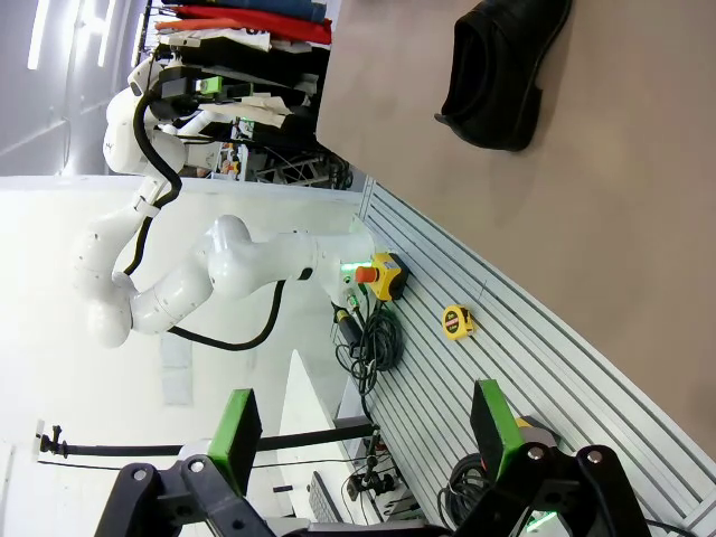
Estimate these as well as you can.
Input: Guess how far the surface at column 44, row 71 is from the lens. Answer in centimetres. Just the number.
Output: 271.9
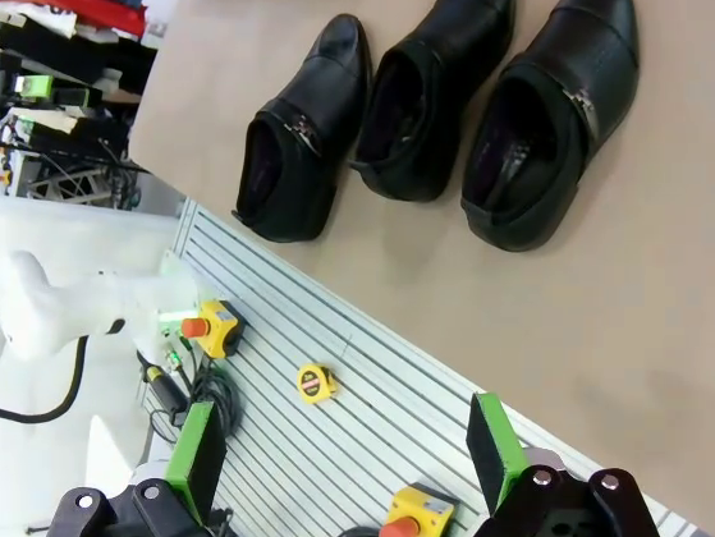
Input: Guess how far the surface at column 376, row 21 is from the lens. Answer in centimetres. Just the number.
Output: 49.1
